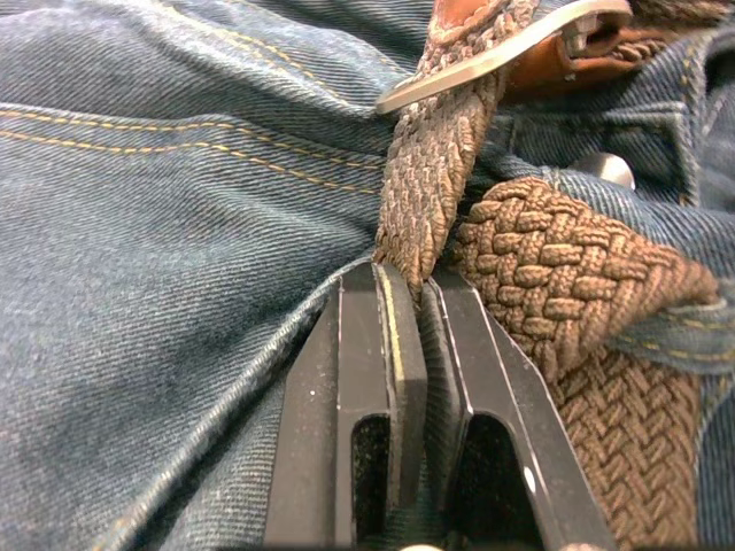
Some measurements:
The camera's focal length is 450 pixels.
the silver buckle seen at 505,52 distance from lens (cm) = 7.4
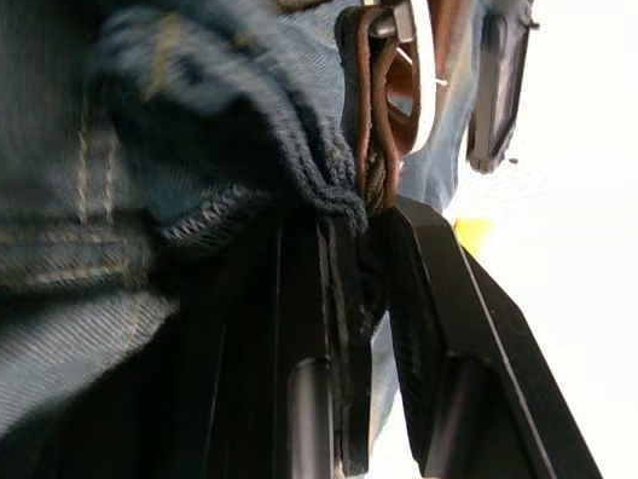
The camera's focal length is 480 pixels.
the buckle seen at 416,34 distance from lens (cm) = 7.9
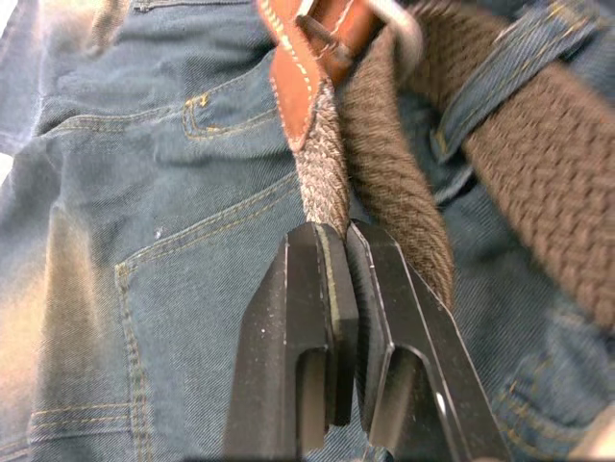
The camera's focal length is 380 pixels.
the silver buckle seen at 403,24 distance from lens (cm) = 10.4
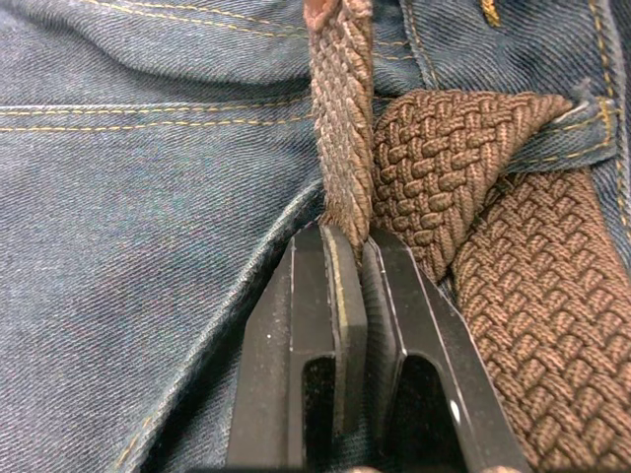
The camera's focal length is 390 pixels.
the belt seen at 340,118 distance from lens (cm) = 7.2
